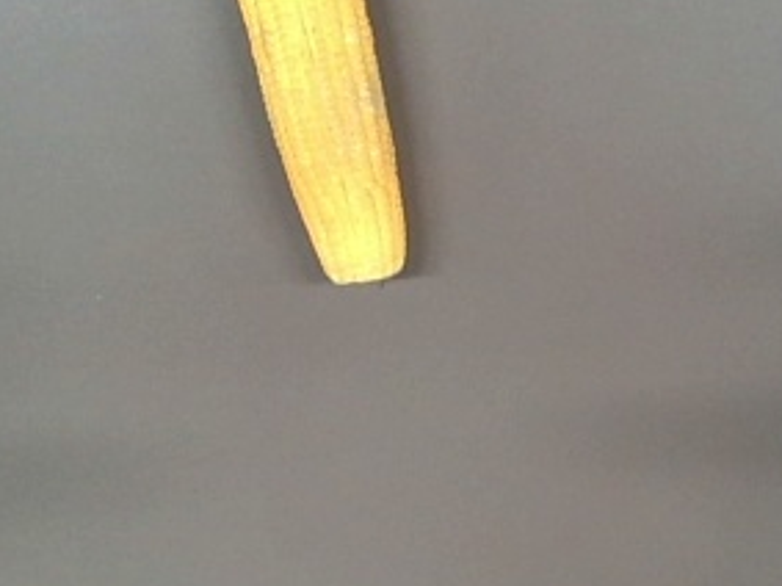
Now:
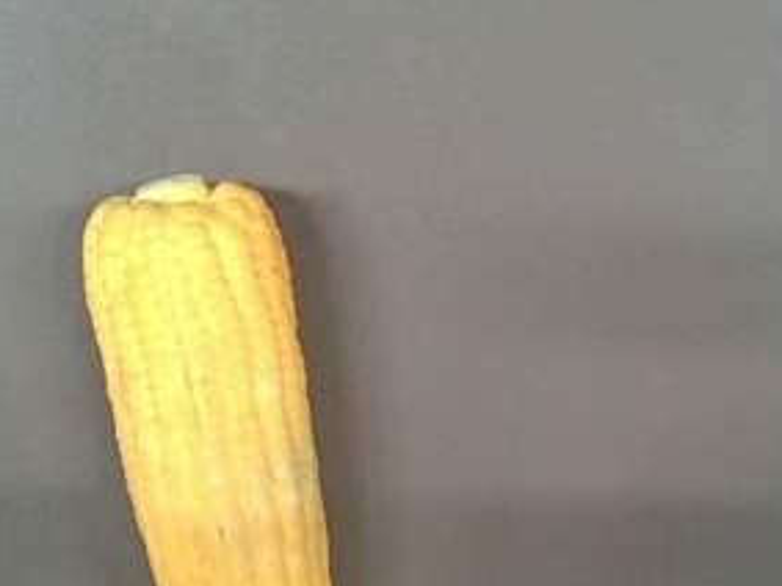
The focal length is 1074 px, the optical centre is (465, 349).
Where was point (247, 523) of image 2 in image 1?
[345, 125]
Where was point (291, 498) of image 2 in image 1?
[371, 111]
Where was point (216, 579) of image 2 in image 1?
[328, 162]
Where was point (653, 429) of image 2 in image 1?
[600, 71]
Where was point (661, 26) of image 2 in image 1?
out of view
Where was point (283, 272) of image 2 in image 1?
out of view
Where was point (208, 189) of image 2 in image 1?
out of view
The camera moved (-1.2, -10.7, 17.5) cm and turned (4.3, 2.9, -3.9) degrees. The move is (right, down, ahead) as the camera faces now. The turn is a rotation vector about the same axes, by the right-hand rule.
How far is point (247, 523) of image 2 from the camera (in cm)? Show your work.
In image 1: (345, 125)
Lens distortion: small
With the camera's turn undone = (345, 125) rotated by (-4.3, -2.9, 3.9) degrees = (304, 197)
Parallax in y = 197 - 523 = -326 px
Pixels from centre = 197 - 349 = -152 px
Depth = (focal length * move down - pixels from centre * move ahead) / parallax = (1074 * (-10.7) - (-152) * 17.5) / (-326) = (-11491.8 - (-2660)) / (-326) = -8831.8 / (-326) = 27.1 cm
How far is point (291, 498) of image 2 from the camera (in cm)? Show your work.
In image 1: (371, 111)
Lens distortion: small
With the camera's turn undone = (371, 111) rotated by (-4.3, -2.9, 3.9) degrees = (331, 186)
Parallax in y = 186 - 498 = -312 px
Pixels from centre = 186 - 349 = -163 px
Depth = (focal length * move down - pixels from centre * move ahead) / parallax = (1074 * (-10.7) - (-163) * 17.5) / (-312) = (-11491.8 - (-2852.5)) / (-312) = -8639.3 / (-312) = 27.7 cm
